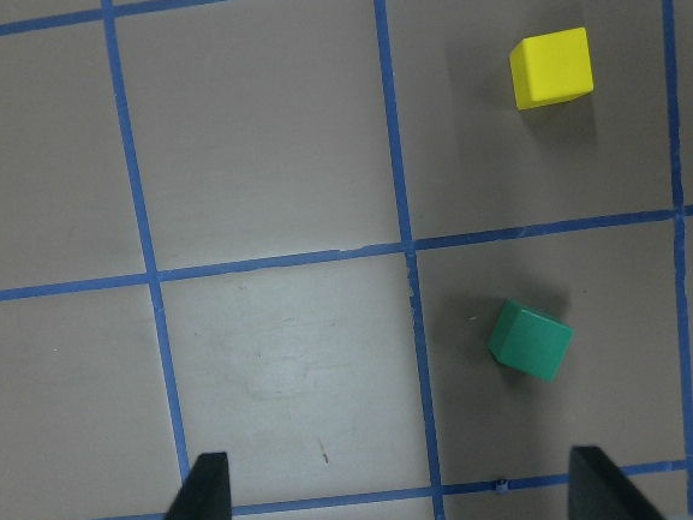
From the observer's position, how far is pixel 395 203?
0.506 m

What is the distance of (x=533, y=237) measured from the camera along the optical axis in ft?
1.651

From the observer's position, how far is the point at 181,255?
520 millimetres

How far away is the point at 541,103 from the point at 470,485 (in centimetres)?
35.9

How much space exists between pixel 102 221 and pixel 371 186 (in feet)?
0.826

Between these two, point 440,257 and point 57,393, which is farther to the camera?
point 57,393

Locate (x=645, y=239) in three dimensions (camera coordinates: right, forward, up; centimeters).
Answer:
(26.9, 49.9, 1.8)

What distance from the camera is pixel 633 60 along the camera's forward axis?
481 mm

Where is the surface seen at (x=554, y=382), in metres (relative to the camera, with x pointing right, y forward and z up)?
(0.194, 0.519, -0.115)

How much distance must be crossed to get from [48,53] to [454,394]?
0.485 metres

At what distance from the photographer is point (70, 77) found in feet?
1.655

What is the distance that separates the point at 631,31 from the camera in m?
0.478

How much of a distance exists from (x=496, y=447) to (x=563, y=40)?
0.364 meters

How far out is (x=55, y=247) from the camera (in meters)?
0.525

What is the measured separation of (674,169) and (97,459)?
0.605 m

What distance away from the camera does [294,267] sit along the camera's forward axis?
517mm

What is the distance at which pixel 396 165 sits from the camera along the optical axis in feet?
1.645

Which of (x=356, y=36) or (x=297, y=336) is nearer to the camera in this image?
(x=356, y=36)

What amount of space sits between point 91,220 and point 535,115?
0.414 m

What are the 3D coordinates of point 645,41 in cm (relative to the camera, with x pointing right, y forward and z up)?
(25.9, 47.9, 18.9)
